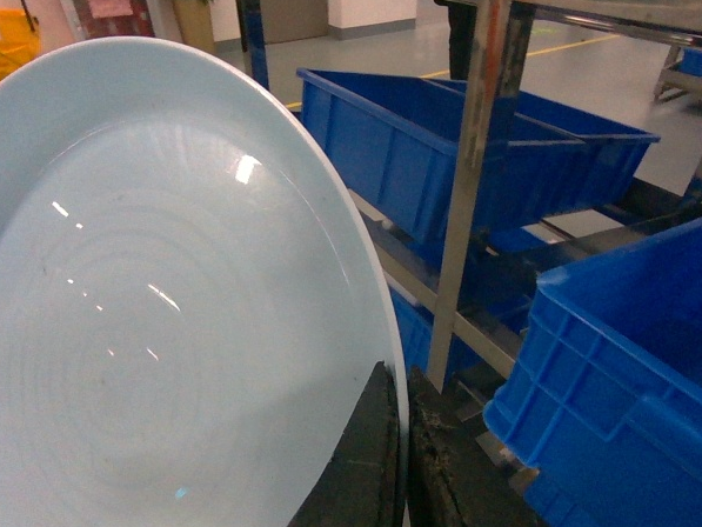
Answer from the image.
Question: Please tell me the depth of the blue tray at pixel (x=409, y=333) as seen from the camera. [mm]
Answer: 1023 mm

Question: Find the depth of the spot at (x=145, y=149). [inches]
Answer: 5.2 in

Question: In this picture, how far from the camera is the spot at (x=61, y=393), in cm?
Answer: 13.9 cm

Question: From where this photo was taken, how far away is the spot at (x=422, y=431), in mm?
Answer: 77 mm

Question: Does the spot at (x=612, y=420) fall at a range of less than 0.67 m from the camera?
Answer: yes

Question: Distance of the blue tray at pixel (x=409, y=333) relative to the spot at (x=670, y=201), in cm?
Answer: 67.3 cm

